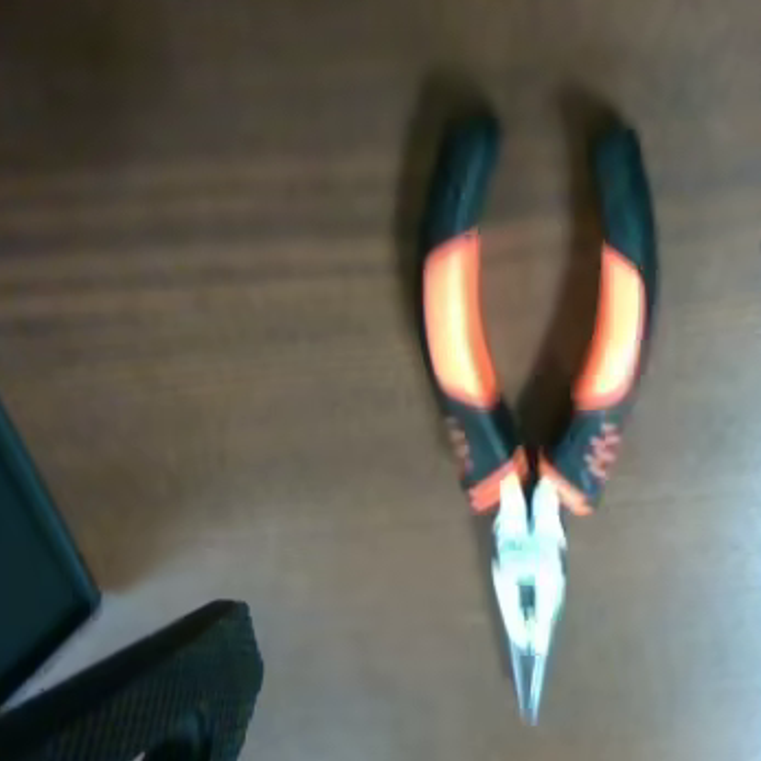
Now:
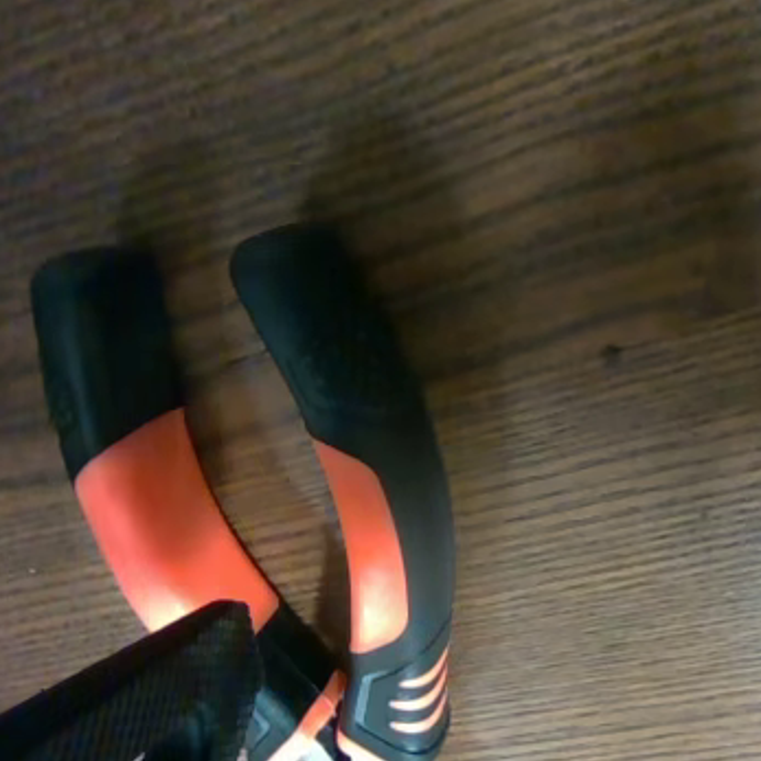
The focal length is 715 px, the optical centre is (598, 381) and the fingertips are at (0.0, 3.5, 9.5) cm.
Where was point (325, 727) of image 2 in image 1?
[524, 465]
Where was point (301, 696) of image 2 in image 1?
[511, 441]
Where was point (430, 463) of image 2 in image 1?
[654, 294]
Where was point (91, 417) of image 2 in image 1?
[464, 217]
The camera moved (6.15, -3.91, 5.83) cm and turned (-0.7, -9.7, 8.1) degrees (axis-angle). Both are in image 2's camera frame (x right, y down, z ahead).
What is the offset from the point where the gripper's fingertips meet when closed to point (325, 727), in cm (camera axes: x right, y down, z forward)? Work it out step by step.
Same point in image 1: (524, 465)
Lens distortion: small
Without the rotation = (524, 465) rotated by (0.7, 9.7, -8.1) degrees = (657, 457)
Disparity in x = 657 - 325 = 332 px
Pixels from centre = 657 - 598 = 59 px
Depth = (focal length * move right - pixels from centre * move ahead) / disparity = (715 * 6.15 - 59 * 5.83) / 332 = (4397.25 - 343.97) / 332 = 4053.28 / 332 = 12.2 cm
Right of the camera = (x - centre x) * depth / focal length = (325 - 598) * 12.2 / 715 = -4.7 cm
Down from the camera = (y - centre y) * depth / focal length = (727 - 381) * 12.2 / 715 = 5.9 cm
Offset = (right, down, depth) - fingertips = (-4.7, 5.9, 12.2) - (0.0, 3.5, 9.5) = (-4.7, 2.4, 2.7) cm
Between the fingers? no
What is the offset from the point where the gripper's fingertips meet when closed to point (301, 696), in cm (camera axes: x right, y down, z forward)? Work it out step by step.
Same point in image 1: (511, 441)
Lens distortion: small
Without the rotation = (511, 441) rotated by (0.7, 9.7, -8.1) degrees = (641, 435)
Disparity in x = 641 - 301 = 340 px
Pixels from centre = 641 - 598 = 43 px
Depth = (focal length * move right - pixels from centre * move ahead) / disparity = (715 * 6.15 - 43 * 5.83) / 340 = (4397.25 - 250.69) / 340 = 4146.56 / 340 = 12.2 cm
Right of the camera = (x - centre x) * depth / focal length = (301 - 598) * 12.2 / 715 = -5.1 cm
Down from the camera = (y - centre y) * depth / focal length = (696 - 381) * 12.2 / 715 = 5.4 cm
Offset = (right, down, depth) - fingertips = (-5.1, 5.4, 12.2) - (0.0, 3.5, 9.5) = (-5.1, 1.9, 2.7) cm
Between the fingers? no
